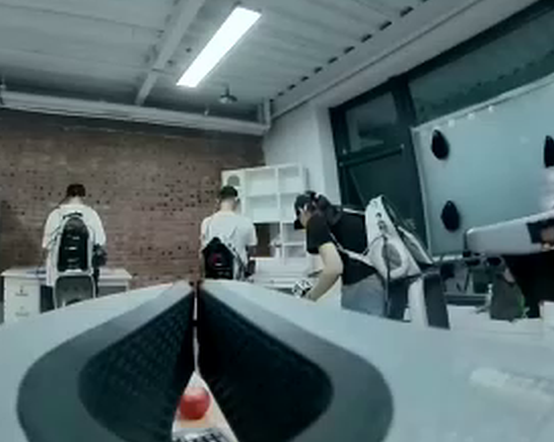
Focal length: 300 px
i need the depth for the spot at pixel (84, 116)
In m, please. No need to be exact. About 3.02 metres
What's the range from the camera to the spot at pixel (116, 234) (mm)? About 3310 millimetres
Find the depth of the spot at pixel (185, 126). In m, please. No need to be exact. About 3.85 metres
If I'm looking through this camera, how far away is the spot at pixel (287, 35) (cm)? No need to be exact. About 256 centimetres
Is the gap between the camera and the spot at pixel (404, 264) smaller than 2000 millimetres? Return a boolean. True
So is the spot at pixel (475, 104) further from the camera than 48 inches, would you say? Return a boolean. True
